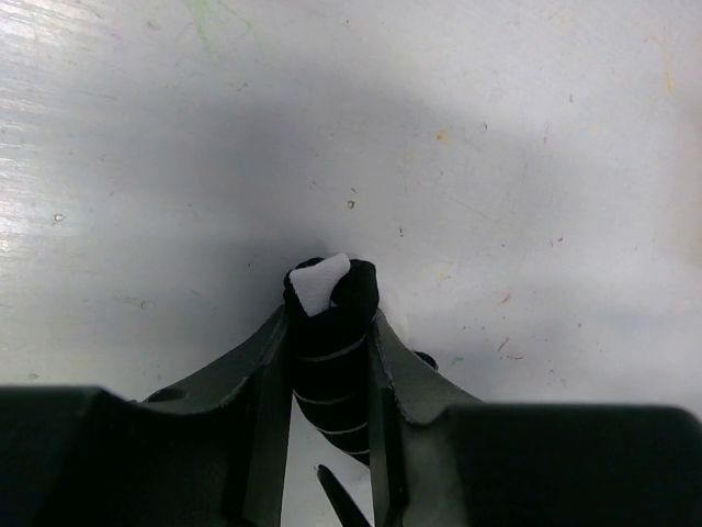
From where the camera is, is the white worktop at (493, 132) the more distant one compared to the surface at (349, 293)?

yes

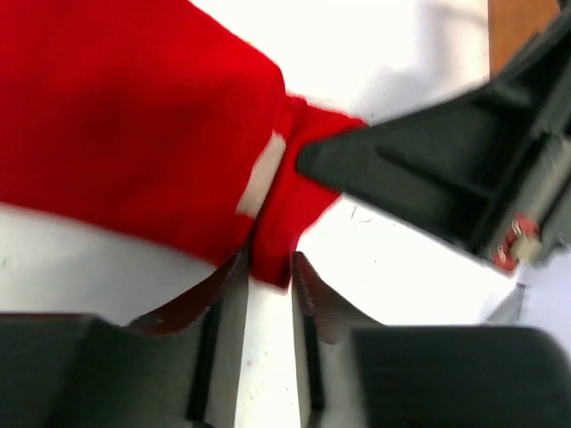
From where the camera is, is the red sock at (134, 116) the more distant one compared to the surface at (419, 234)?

no

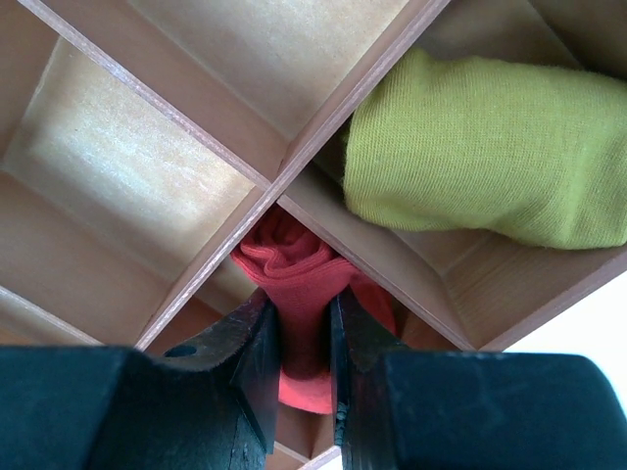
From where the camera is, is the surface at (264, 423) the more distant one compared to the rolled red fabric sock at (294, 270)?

no

